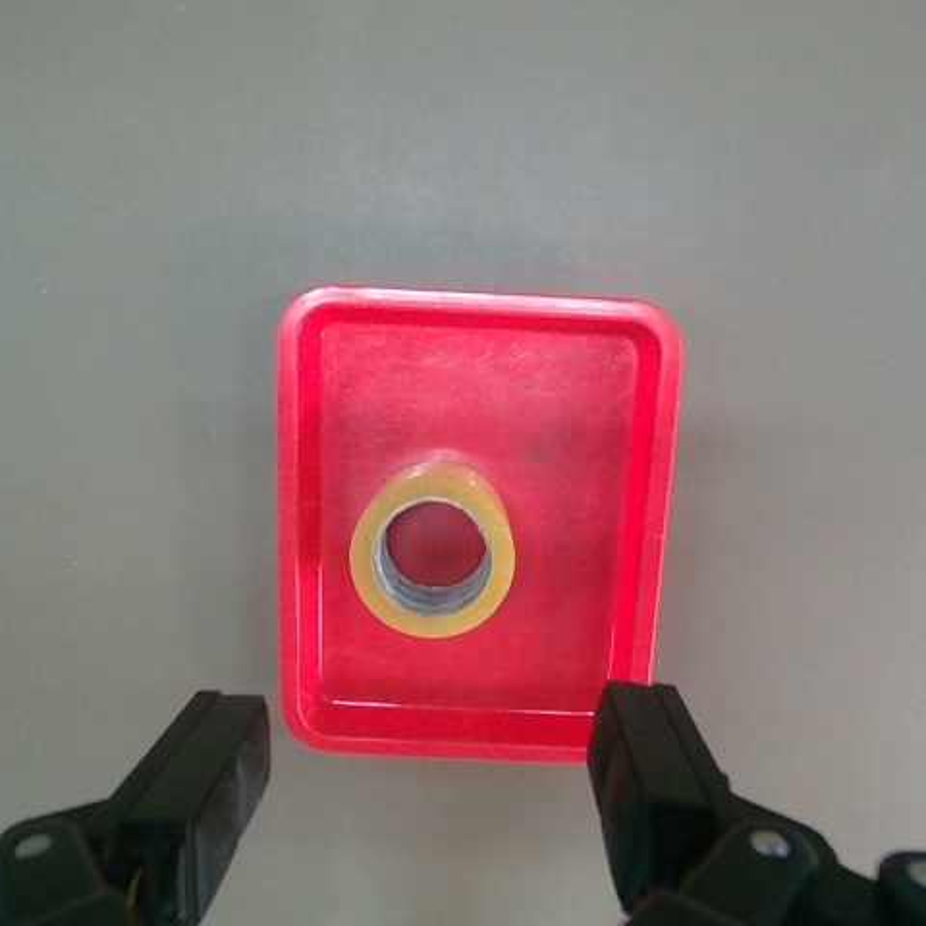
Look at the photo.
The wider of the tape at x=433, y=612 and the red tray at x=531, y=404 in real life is the red tray.
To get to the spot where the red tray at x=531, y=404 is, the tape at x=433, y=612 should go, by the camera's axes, 6.8 cm to the right, 14.3 cm up and 1.5 cm forward.
